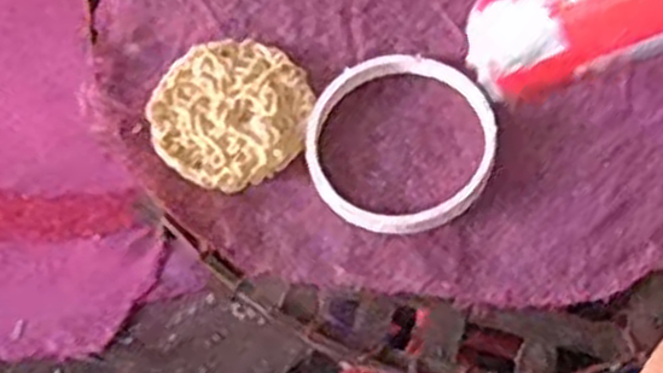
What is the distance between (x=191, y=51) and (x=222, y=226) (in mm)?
92

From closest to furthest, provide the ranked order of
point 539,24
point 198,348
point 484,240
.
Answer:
point 539,24 → point 484,240 → point 198,348

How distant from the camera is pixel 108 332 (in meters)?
0.650

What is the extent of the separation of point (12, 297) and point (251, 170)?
291mm

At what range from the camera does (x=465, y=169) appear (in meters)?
0.446

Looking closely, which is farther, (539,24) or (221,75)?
(221,75)

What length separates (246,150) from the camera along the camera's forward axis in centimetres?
44.7

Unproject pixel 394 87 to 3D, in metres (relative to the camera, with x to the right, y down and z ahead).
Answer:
(0.030, -0.048, 0.465)

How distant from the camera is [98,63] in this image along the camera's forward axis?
18.91 inches

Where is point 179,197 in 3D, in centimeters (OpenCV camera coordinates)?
(-6.9, 0.5, 44.6)

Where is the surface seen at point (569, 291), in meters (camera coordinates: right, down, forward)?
(0.106, 0.047, 0.421)

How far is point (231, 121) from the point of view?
45.5 centimetres

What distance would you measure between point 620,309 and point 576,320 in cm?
2.0

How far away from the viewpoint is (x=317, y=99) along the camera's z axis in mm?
464

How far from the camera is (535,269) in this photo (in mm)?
425

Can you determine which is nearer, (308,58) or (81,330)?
(308,58)

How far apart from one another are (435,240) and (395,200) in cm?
2.8

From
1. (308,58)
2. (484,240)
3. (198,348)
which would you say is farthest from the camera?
(198,348)

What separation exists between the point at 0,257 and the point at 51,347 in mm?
76

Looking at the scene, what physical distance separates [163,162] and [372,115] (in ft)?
0.330

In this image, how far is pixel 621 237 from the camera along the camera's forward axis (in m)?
0.427

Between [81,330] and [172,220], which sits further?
[81,330]

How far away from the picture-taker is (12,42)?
0.724 meters
